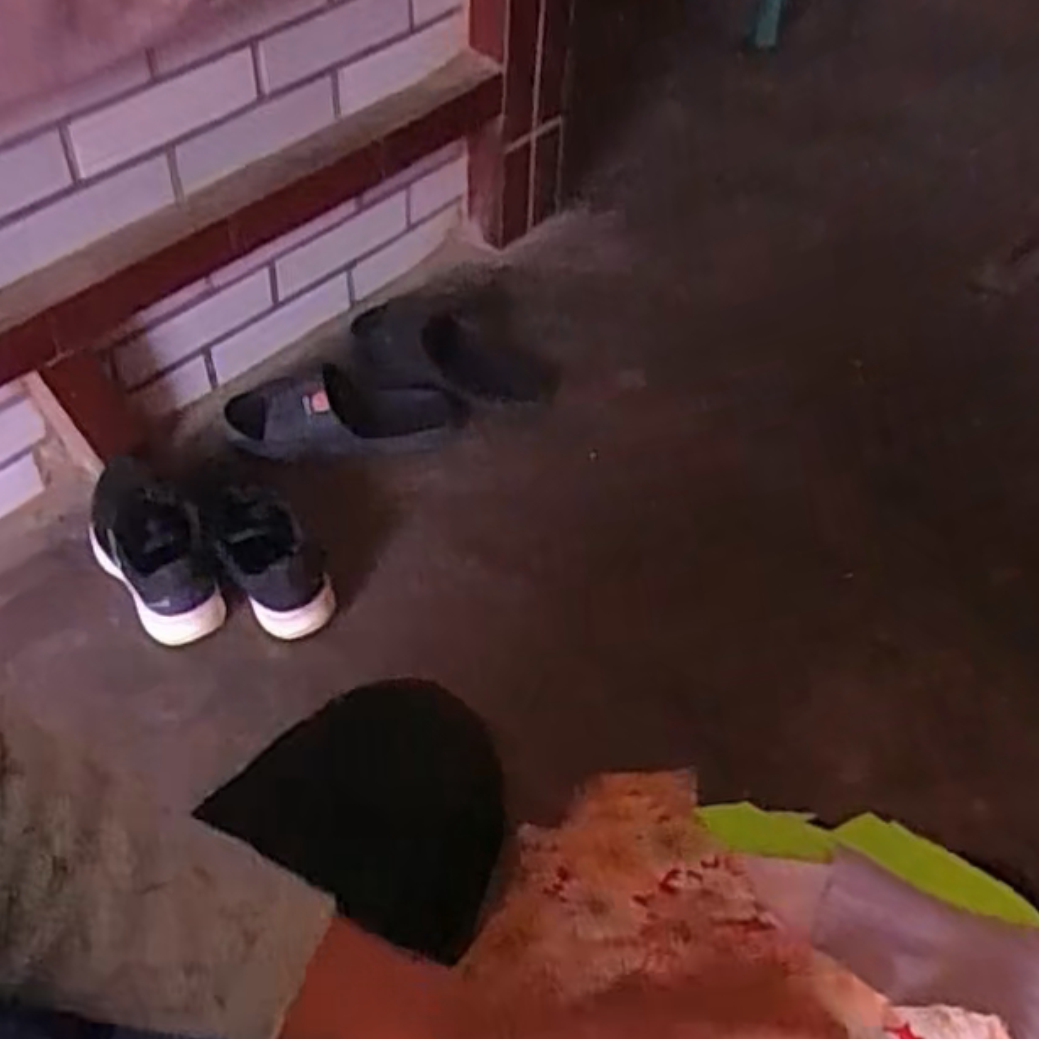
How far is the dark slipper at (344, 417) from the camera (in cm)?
133.8
